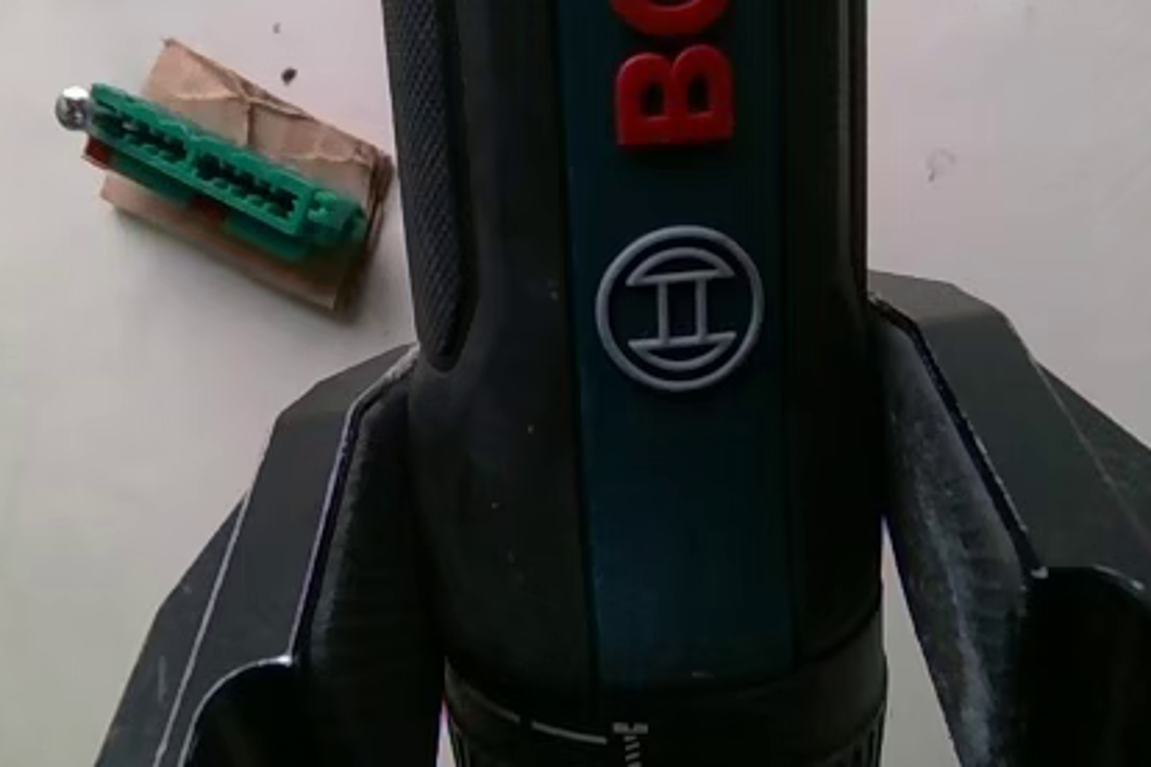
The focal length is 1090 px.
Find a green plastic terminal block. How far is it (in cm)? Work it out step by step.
Location: (159, 151)
Endpoints: (91, 120), (349, 244)
Size in pixels = √((349 - 91)² + (244 - 120)²) = 286 px
Real size ≈ 4.4 cm
Distance from the camera = focal length × real size / size in pixels = 1090 × 4.4 / 286 = 16.8 cm
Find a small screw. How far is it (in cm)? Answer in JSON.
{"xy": [73, 104], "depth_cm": 16.7}
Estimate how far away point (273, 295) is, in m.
0.170
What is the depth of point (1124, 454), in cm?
6.6
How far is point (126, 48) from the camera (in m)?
0.176
